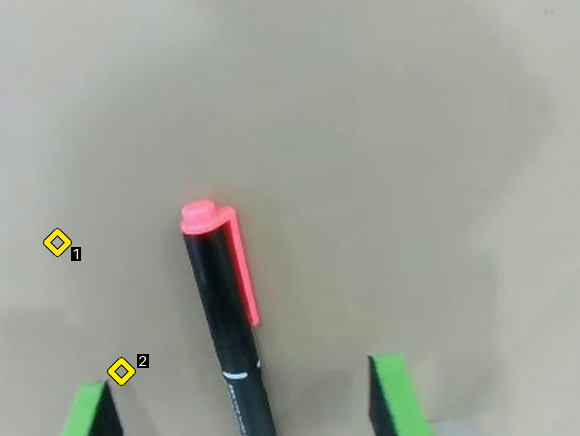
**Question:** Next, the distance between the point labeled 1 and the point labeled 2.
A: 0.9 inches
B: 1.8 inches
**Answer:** B

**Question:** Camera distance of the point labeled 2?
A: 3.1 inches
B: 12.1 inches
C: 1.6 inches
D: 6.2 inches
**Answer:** D

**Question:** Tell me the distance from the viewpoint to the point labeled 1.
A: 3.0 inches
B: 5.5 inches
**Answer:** B

